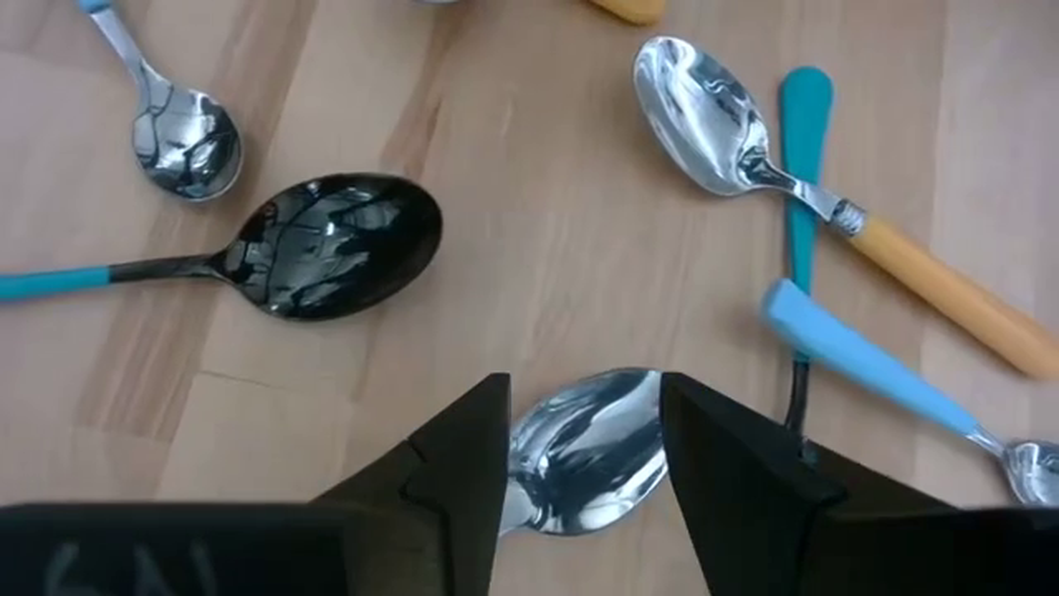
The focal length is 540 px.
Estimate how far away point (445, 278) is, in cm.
16.9
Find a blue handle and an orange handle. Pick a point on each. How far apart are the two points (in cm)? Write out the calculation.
Blue handle: at (811, 330), depth ≈ 16.5 cm
Orange handle: at (1005, 330), depth ≈ 19.0 cm
Difference in the image plane ≈ 8.3 cm
Depth difference = 19.0 - 16.5 = 2.5 cm
Straight-line distance = sqrt(difference in the image plane^2 + depth difference^2) = sqrt(8.3^2 + 2.5^2) = 8.7 cm
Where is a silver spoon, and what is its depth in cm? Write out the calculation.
Location: (586, 461)
Edges: (583, 379), (583, 533)
Size in pixels = 533 - 379 = 154 px
Real size ≈ 4.4 cm
Depth = focal length * real size / size in pixels = 540 * 4.4 / 154 = 15.4 cm
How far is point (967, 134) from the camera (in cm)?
21.1
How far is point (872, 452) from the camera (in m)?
0.182
